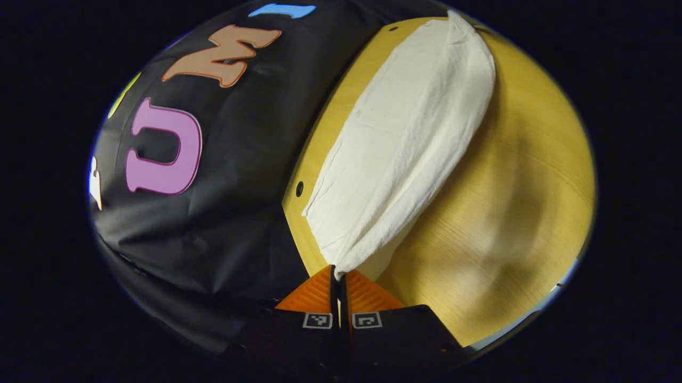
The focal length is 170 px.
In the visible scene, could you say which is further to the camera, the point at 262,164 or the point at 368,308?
the point at 262,164

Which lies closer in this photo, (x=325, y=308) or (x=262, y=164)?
(x=325, y=308)

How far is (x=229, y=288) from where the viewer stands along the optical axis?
503mm

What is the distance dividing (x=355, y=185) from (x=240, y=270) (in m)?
0.632

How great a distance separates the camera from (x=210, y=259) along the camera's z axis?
0.466 metres

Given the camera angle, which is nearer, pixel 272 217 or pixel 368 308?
pixel 368 308

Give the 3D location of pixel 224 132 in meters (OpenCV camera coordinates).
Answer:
(-0.353, -0.213, 0.396)

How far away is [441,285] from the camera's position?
134mm

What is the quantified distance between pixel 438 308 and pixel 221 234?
673mm

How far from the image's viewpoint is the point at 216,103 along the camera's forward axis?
0.327 m

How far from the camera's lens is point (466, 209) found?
0.139 m

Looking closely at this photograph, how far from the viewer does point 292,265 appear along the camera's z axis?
0.681 meters

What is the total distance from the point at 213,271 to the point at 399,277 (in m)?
0.681

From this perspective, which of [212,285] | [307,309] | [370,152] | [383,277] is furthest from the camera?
[212,285]

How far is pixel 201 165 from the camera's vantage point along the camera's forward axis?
15.25 inches

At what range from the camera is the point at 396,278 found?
0.608 feet

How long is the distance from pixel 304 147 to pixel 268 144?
0.433 ft

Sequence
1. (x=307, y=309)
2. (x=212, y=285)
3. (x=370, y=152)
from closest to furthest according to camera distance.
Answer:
(x=307, y=309) < (x=370, y=152) < (x=212, y=285)

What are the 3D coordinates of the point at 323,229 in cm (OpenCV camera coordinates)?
(-3.5, 8.1, 34.5)

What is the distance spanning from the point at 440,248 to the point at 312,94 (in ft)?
2.004

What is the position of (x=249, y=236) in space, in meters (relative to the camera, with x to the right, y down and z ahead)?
(-0.359, 0.190, 0.586)

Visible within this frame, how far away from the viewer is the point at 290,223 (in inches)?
21.19

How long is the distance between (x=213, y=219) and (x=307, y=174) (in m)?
0.393
